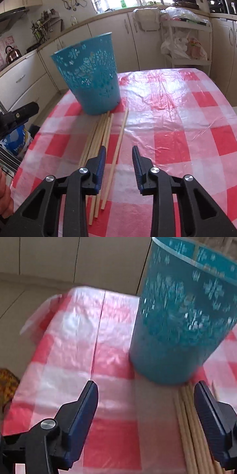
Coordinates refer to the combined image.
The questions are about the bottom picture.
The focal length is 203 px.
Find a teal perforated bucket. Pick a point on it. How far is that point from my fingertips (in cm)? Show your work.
Where the fingertips would meet: pixel (144, 386), depth: about 13.1 cm
Teal perforated bucket: pixel (189, 313), depth: about 18.0 cm
Ahead = object depth - fingertip depth = 18.0 - 13.1 = 4.9 cm
Right of the fingertips: about 4.1 cm
Down from the fingertips: about -5.2 cm
Total distance = sqrt(ahead^2 + right^2 + down^2) = sqrt(4.9^2 + 4.1^2 + (-5.2)^2) = 8.2 cm
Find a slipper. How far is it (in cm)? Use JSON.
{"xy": [5, 382], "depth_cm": 50.4}
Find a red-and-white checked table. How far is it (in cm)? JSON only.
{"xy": [110, 429], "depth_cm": 18.7}
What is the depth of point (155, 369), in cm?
24.0
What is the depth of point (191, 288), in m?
0.165
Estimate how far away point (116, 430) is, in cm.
18.8
